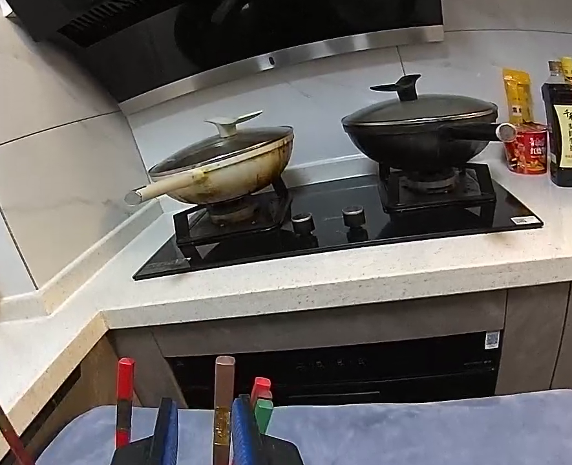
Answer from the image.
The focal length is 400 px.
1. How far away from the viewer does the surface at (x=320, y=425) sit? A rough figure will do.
15 in
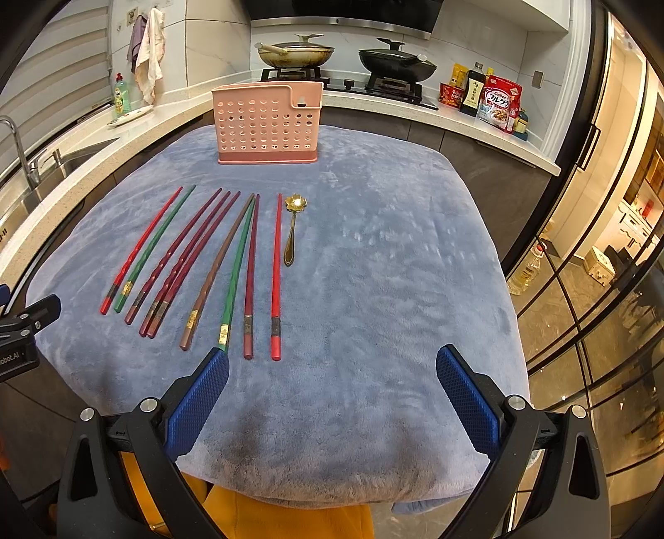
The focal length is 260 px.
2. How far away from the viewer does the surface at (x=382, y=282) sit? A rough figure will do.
11 in
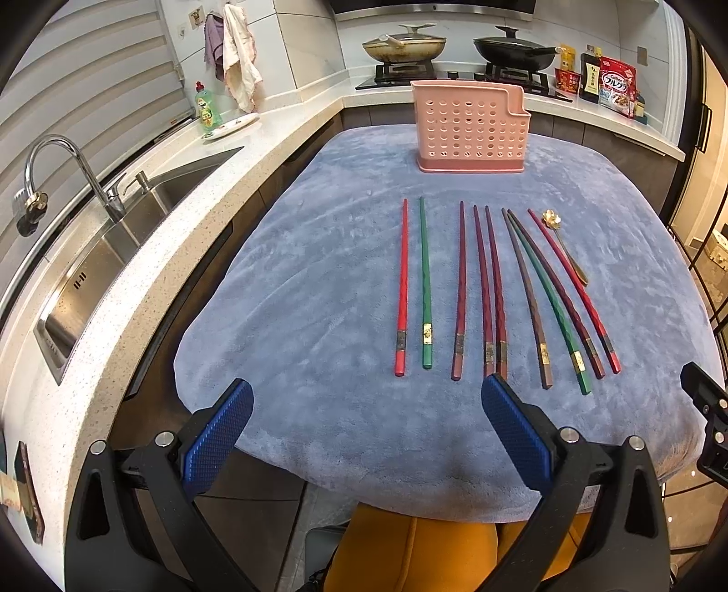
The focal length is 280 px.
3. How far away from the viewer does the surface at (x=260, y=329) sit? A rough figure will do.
10 in
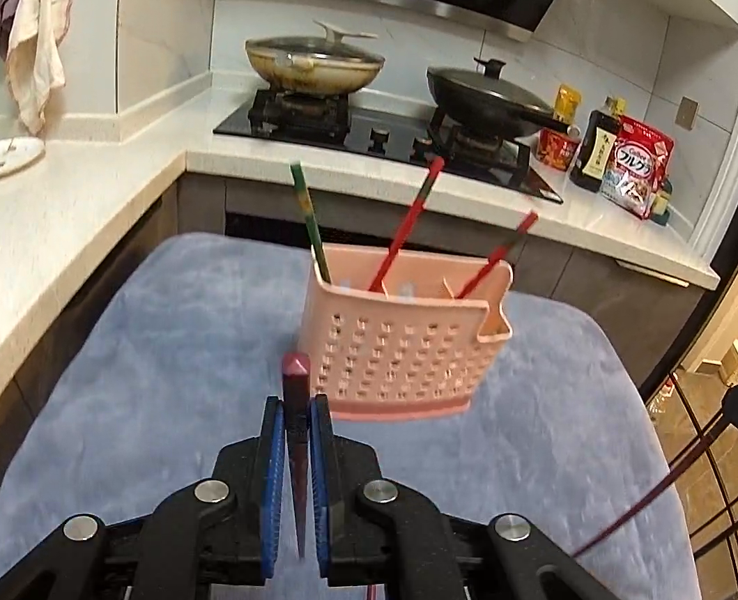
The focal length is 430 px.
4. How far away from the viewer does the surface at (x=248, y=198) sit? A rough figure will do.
30 in
